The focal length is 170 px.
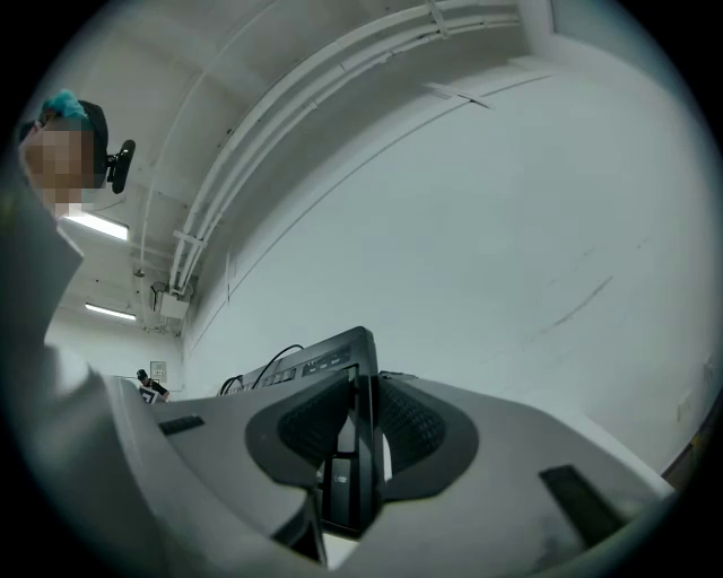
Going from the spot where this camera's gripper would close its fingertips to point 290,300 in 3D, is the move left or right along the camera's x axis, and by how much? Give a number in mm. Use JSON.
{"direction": "left", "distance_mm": 404}

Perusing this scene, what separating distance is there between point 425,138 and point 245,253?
6.158 feet

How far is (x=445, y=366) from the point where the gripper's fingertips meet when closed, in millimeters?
516

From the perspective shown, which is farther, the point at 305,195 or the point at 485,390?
the point at 305,195

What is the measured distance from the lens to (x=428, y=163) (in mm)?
692

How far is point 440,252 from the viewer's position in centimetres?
58.5

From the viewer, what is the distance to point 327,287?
0.832 m

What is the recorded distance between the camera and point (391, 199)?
0.755 metres

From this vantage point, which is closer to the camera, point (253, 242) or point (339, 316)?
point (339, 316)

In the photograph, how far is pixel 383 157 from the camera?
2.822 feet

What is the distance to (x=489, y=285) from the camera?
47.5 cm

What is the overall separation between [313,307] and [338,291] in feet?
0.559

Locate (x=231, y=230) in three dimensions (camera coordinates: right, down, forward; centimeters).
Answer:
(-196.8, -85.1, 215.8)

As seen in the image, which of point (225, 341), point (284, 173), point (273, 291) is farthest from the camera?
point (284, 173)

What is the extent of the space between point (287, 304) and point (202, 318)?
250.2 cm

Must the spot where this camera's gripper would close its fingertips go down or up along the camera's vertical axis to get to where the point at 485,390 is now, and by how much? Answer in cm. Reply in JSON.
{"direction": "down", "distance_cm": 26.3}

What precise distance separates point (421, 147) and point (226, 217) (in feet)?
8.878

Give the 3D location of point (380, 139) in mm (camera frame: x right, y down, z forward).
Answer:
(129, -987, 928)

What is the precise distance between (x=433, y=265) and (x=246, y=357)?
1.414 m

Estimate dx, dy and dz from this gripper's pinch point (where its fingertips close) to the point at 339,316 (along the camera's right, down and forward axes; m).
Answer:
(-0.088, 0.080, 0.643)

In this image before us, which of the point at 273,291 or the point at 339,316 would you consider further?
the point at 273,291

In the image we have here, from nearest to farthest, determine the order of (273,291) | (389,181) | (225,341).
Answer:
(389,181) < (273,291) < (225,341)

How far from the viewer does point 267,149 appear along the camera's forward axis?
1062 mm

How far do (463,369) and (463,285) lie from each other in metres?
0.274

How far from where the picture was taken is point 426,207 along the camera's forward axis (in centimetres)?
65.1

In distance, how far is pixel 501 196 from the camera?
49.6 cm

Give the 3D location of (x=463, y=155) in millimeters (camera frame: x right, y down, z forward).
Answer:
(478, -613, 605)
